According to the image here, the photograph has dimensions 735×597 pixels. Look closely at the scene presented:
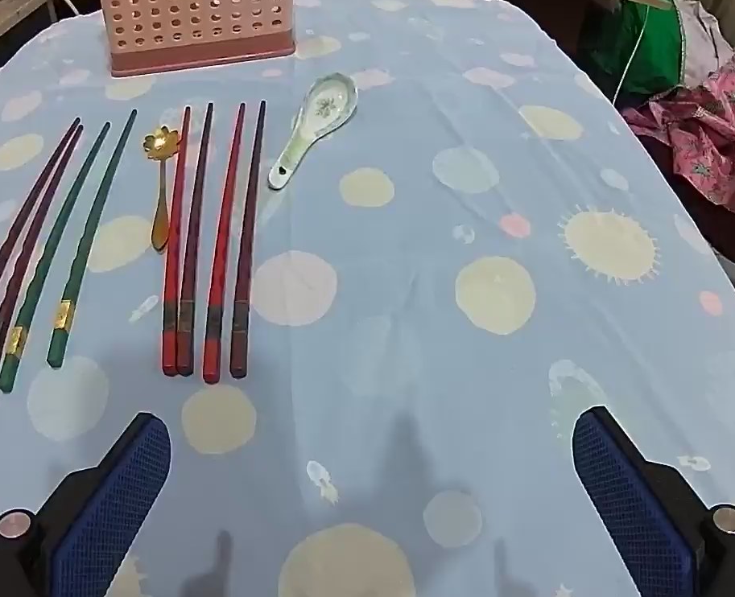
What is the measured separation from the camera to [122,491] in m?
0.086

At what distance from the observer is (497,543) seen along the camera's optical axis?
18.2cm

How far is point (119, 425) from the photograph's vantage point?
0.674ft

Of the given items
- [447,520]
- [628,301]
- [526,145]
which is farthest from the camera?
[526,145]

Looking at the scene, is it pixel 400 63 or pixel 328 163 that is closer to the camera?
pixel 328 163

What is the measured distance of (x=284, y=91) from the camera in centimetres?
38.3

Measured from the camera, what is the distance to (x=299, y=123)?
35.0 centimetres

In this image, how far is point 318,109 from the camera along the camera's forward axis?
0.363 meters

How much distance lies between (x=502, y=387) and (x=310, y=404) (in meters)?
0.089

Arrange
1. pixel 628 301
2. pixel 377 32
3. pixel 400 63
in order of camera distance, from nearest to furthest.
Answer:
pixel 628 301 < pixel 400 63 < pixel 377 32

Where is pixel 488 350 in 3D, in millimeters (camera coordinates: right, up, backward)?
(59, -26, -240)

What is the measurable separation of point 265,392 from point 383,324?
2.64 inches

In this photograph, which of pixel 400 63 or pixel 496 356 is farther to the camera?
pixel 400 63

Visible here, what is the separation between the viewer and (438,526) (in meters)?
0.186

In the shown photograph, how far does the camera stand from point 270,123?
1.155 ft

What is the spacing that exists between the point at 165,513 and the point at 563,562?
0.546ft

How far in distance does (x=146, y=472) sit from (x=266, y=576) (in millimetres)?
102

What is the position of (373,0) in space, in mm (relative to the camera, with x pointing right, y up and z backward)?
(7, 378, -553)

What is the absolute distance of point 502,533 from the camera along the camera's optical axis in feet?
0.605

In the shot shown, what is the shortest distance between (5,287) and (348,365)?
0.218m

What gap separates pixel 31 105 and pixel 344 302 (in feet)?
1.262

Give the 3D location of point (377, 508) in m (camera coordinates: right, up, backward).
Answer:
(0.004, -0.086, -0.190)

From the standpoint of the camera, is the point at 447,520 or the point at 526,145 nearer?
the point at 447,520
